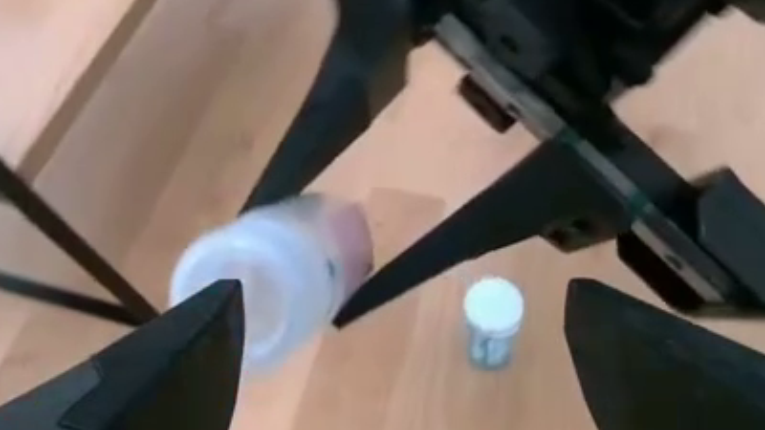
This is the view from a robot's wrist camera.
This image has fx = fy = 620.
**Question:** how much further forward from the fingertips to the white cap @ (490,299)
In millimetres, please.
**Answer:** about 152 millimeters

**Question:** gripper has to go right for the white cap @ (490,299)? Return a boolean.
**Answer:** true

